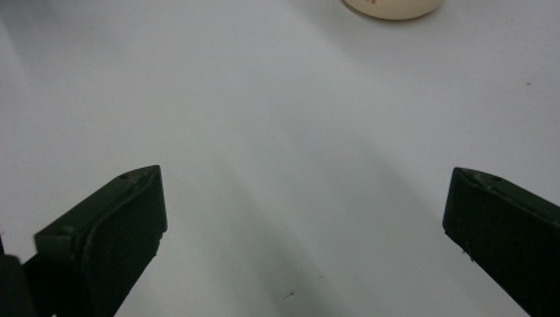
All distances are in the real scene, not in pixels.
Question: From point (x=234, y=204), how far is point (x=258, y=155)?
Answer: It comes to 0.036m.

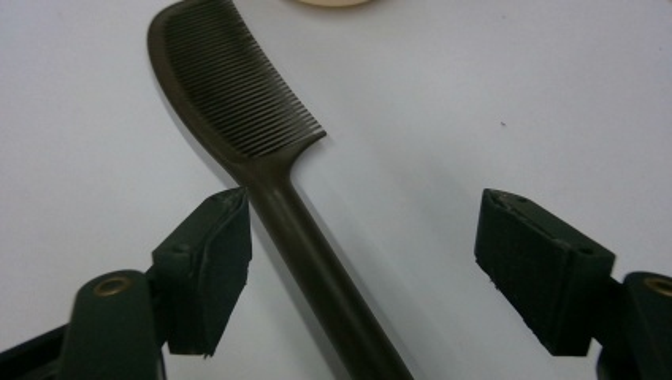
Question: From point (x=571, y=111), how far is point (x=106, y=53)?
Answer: It comes to 0.238m.

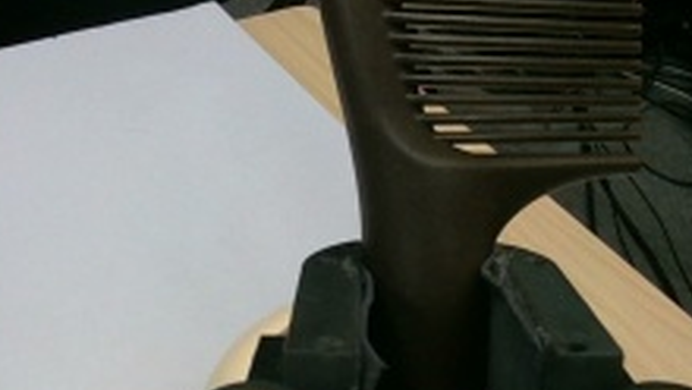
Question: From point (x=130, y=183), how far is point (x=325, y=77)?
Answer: It comes to 0.173m.

